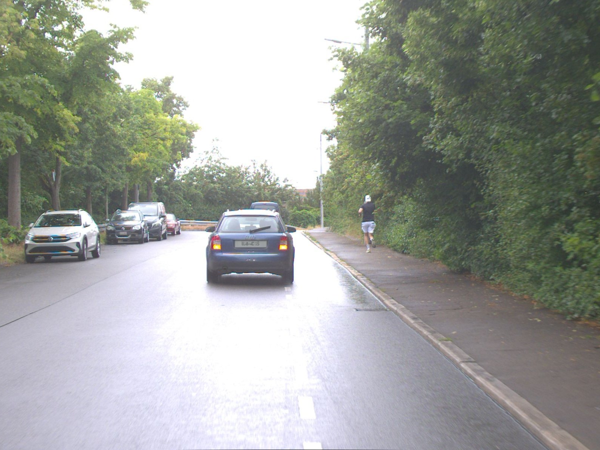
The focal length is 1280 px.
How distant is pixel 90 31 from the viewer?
43789 millimetres

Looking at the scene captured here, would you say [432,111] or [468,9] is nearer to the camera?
[468,9]

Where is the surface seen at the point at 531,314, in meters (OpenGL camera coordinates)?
(3.08, -1.18, -17.10)

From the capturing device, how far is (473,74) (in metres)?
18.0

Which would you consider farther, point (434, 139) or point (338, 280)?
point (338, 280)

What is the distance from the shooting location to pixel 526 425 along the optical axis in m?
9.11

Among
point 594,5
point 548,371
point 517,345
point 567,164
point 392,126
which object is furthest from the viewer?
point 392,126

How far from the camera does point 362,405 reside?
396 inches

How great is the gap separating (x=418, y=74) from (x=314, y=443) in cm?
1360

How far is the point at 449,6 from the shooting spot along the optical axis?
17.7 m

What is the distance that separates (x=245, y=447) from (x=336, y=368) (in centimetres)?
416

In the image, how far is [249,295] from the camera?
2186cm

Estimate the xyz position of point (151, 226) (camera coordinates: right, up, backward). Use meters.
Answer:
(-6.61, -0.08, -57.22)

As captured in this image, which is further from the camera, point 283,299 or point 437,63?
point 283,299

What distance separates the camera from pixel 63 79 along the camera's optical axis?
4060 centimetres

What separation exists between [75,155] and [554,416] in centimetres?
4316

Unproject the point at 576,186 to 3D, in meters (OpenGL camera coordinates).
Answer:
(3.45, 0.48, -16.06)

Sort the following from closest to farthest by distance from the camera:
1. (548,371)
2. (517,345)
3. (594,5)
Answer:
(548,371) < (517,345) < (594,5)

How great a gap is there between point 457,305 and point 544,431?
34.3 ft

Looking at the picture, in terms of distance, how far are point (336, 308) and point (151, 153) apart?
5203cm

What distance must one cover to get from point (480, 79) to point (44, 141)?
25.3 metres

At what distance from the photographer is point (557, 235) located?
16.6m

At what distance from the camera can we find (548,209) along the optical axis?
16665mm
